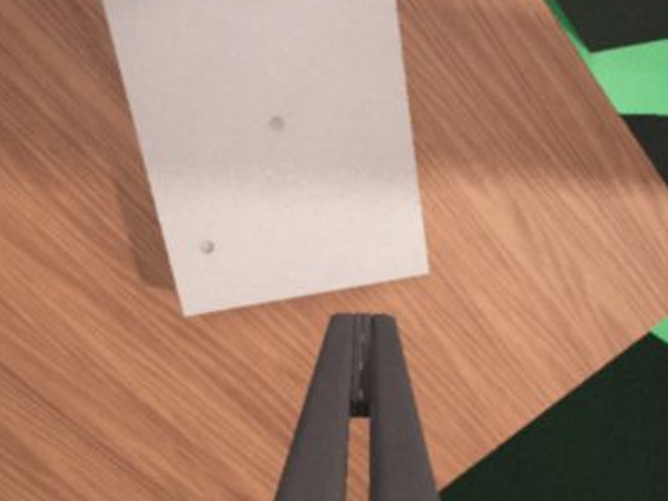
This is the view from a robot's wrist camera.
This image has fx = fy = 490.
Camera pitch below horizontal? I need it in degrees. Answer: 73°
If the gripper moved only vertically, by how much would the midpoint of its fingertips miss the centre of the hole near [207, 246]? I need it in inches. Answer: 2.9 inches
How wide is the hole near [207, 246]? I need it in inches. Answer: 0.3 inches
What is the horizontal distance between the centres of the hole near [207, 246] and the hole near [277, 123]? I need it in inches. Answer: 3.0 inches
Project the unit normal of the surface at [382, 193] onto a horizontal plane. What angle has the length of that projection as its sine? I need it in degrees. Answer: 0°
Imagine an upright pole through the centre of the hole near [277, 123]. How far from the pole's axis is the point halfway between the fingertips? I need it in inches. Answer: 2.0 inches
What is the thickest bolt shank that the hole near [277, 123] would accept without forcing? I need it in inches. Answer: 0.3 inches
